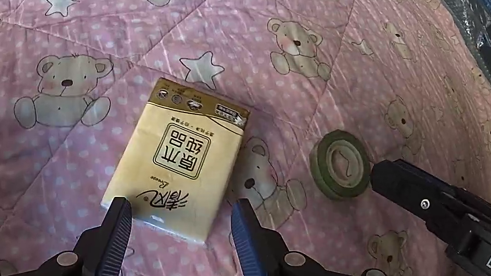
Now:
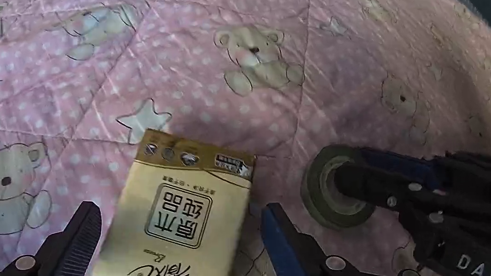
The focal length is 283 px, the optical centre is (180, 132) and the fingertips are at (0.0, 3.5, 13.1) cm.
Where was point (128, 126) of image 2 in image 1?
[188, 67]
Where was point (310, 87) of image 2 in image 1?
[333, 85]
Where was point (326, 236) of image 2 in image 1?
[321, 203]
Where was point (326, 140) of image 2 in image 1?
[334, 128]
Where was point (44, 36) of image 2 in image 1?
out of view
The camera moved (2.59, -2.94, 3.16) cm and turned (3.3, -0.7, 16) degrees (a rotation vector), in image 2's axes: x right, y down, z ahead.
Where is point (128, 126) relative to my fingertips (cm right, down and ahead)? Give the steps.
In image 1: (188, 67)
Lens distortion: small
Without the rotation = (188, 67) rotated by (-3.3, 0.7, -16) degrees = (176, 84)
Shift in x = 176 - 128 = 48 px
Pixels from centre = 176 - 180 = -4 px
Depth = (focal length * move right - pixels from centre * move ahead) / shift = (283 * 2.59 - (-4) * 3.16) / 48 = (732.97 - (-12.64)) / 48 = 745.61 / 48 = 15.5 cm
Right of the camera = (x - centre x) * depth / focal length = (128 - 180) * 15.5 / 283 = -2.8 cm
Down from the camera = (y - centre y) * depth / focal length = (126 - 132) * 15.5 / 283 = -0.3 cm
Offset = (right, down, depth) - fingertips = (-2.8, -0.3, 15.5) - (0.0, 3.5, 13.1) = (-2.8, -3.8, 2.4) cm
If I closed now, would that point be between the fingertips? no
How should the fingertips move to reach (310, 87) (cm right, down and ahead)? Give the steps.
In image 1: (333, 85)
Lens distortion: too large to triangulate
Estimated depth ~ 17.1 cm
Right of the camera ~ 8.6 cm
Down from the camera ~ -2.9 cm
Offset = (right, down, depth) - fingertips = (8.6, -2.9, 17.1) - (0.0, 3.5, 13.1) = (8.6, -6.4, 4.0) cm
If I closed now, would that point be between the fingertips? no
